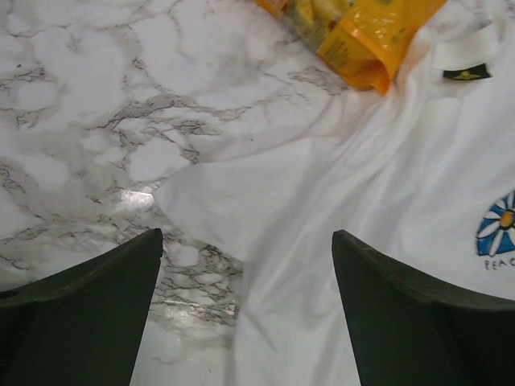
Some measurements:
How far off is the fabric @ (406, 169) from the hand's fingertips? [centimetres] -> About 21.4 cm from the fabric @ (406, 169).
